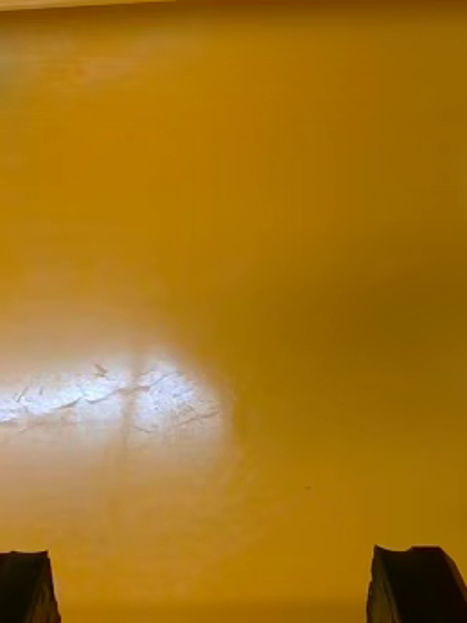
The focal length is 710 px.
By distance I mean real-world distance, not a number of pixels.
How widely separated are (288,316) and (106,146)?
0.244ft

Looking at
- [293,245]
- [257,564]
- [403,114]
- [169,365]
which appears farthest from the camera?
[257,564]

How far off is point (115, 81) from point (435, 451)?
0.160 m

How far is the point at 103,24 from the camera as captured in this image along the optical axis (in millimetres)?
169

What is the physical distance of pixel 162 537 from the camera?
266mm

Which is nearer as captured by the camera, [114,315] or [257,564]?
[114,315]

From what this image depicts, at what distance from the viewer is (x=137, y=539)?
266 millimetres

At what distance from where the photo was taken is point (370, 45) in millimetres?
172

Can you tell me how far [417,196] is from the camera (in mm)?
195

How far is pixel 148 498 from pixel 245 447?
41 mm

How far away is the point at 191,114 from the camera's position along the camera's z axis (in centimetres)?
18.1

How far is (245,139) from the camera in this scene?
185mm

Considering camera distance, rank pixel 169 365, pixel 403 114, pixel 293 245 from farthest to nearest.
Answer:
pixel 169 365
pixel 293 245
pixel 403 114

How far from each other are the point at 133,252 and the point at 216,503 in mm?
102

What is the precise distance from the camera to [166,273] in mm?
207

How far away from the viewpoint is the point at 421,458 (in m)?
0.246

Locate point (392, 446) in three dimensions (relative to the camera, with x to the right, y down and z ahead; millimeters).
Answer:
(53, 44, 243)

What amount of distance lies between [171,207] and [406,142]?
0.066 m

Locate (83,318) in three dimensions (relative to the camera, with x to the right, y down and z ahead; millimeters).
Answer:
(-46, 2, 215)

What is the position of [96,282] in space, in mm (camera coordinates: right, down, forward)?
(-41, -9, 208)

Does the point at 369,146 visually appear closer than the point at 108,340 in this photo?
Yes
